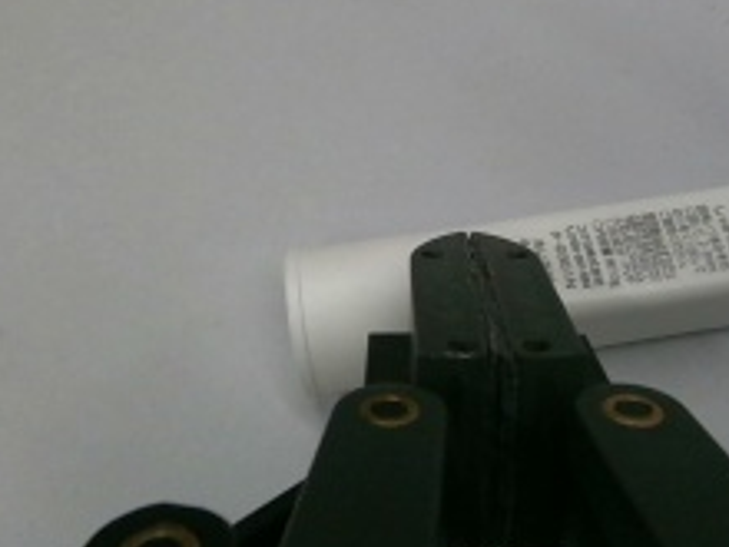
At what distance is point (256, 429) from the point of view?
0.13 m

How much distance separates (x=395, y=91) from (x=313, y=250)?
0.167 feet

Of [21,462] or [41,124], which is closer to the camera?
[21,462]

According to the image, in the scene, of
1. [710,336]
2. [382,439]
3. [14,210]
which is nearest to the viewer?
[382,439]

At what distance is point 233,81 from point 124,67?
25 mm

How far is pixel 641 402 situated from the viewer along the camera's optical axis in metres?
0.07

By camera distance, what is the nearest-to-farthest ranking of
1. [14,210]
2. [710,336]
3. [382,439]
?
[382,439] < [710,336] < [14,210]

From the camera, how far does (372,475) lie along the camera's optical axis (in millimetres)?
61

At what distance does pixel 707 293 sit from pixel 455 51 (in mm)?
76

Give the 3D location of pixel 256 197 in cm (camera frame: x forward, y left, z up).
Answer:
(14.4, 2.1, 1.5)

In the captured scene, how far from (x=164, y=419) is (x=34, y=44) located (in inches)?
3.69

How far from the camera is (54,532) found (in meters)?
0.12

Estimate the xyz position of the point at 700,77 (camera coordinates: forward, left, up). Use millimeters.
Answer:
(147, -71, 42)

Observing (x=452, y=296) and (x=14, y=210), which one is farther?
(x=14, y=210)

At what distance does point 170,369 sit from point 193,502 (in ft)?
0.08

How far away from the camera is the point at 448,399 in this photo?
0.08m

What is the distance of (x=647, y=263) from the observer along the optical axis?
110 millimetres

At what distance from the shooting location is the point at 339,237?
0.456 ft

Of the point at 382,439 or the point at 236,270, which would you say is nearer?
the point at 382,439

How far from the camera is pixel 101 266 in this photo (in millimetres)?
141

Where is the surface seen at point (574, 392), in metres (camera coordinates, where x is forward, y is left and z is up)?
(0.074, -0.022, -0.012)

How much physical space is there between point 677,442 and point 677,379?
0.07 meters

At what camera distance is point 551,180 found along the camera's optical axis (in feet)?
0.46
